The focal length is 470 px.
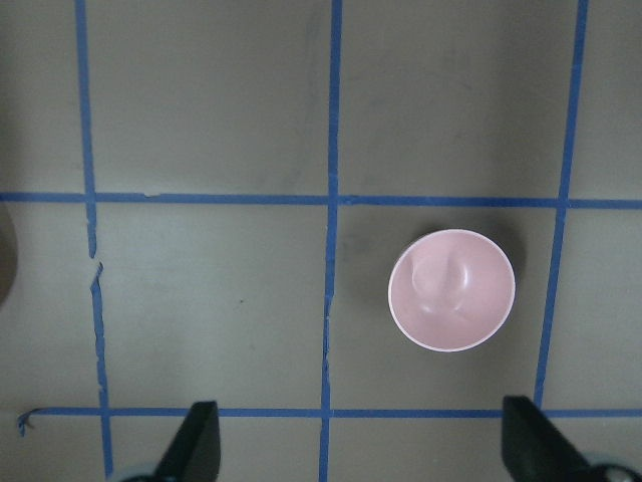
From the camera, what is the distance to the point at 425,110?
45.5 centimetres

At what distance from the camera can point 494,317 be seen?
45.6 cm

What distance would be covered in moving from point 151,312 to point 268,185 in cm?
18.3

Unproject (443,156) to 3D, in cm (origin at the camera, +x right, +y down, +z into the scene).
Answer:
(12.1, -8.6, 46.4)

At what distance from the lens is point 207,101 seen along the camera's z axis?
1.475ft

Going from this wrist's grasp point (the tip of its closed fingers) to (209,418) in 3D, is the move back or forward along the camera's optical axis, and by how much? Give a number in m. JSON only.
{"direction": "back", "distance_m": 0.027}

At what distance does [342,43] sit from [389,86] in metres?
0.06

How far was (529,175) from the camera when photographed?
1.540ft

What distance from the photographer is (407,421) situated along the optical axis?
0.52 meters

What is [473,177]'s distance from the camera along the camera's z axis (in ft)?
1.54

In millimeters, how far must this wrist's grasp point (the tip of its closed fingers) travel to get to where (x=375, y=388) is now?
371

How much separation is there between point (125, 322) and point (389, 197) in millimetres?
306

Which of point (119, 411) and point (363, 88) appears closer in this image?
point (363, 88)

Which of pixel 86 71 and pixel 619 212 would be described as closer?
pixel 86 71

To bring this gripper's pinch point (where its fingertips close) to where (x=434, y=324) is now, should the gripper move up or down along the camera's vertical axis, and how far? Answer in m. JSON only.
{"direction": "down", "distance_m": 0.027}

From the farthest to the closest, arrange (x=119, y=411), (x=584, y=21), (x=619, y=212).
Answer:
(x=119, y=411) > (x=619, y=212) > (x=584, y=21)

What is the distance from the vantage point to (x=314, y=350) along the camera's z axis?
0.50 meters

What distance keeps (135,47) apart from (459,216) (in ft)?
1.17

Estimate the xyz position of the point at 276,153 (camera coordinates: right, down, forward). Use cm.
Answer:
(-4.5, -8.8, 46.0)

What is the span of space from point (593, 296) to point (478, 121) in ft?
0.74

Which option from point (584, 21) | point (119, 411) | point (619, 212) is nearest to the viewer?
point (584, 21)

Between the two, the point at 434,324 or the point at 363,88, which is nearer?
the point at 363,88

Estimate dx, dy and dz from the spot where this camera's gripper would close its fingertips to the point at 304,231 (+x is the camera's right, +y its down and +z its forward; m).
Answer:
(-0.031, -0.069, 0.317)

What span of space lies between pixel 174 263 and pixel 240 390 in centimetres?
15.6

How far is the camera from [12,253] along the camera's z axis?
0.48 meters

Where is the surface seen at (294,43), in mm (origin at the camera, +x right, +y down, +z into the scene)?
(-26, -188, 440)

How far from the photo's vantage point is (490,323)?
0.46 m
